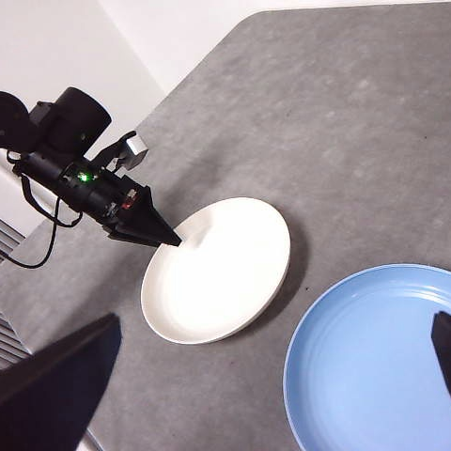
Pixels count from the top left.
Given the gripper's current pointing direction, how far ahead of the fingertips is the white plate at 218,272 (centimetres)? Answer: 35.4 cm
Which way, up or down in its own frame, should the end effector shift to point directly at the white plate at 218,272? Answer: down
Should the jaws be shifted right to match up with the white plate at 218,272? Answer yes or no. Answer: no
